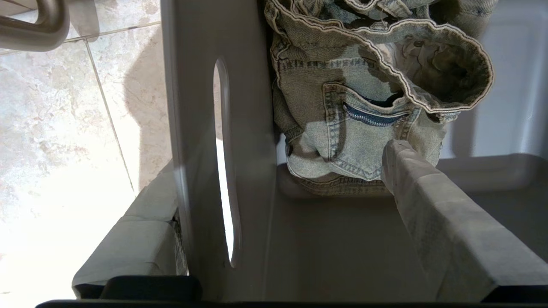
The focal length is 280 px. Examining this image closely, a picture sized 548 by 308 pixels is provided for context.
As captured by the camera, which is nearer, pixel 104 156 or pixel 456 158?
pixel 456 158

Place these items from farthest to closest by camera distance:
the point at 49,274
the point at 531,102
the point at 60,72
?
the point at 49,274 → the point at 60,72 → the point at 531,102

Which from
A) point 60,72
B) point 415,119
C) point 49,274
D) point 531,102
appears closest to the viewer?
point 415,119

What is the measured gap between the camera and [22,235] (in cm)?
44.1

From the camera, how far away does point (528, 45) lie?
313mm

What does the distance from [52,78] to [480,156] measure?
58.3 cm

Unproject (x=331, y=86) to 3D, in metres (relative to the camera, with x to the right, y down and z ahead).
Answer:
(0.055, -0.065, 0.252)

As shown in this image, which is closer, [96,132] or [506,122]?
[506,122]

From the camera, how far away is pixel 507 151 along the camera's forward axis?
343 millimetres

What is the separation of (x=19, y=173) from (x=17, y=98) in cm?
11.3

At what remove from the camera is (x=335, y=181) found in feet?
1.01

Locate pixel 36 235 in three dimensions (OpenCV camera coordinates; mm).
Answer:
(-373, 123, 439)

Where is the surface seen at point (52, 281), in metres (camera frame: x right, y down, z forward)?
(-0.360, 0.205, 0.457)

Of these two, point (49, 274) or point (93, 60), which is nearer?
point (93, 60)

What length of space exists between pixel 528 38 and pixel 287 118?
0.29 meters

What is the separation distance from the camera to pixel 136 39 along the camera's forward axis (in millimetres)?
377

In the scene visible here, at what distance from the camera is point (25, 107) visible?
398 mm

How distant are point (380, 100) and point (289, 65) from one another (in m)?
0.09

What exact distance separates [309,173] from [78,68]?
1.155ft

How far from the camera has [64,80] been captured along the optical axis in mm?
389

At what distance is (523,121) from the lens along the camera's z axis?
1.098 ft

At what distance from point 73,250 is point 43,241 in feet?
0.16

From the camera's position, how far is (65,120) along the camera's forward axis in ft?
1.31
